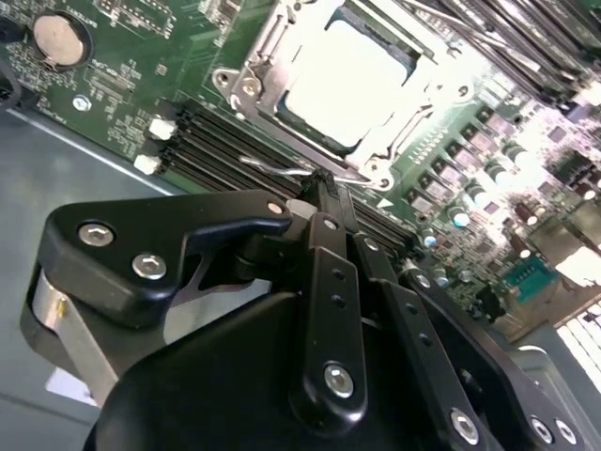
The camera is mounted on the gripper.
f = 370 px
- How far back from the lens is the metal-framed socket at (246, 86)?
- About 0.167 m from the camera.
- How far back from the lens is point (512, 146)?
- About 0.183 m from the camera.
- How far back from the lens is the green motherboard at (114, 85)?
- About 0.173 m from the camera.
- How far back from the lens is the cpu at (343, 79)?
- About 0.162 m from the camera.
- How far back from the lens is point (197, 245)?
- About 0.092 m from the camera.
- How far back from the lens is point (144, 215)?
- About 0.086 m from the camera.
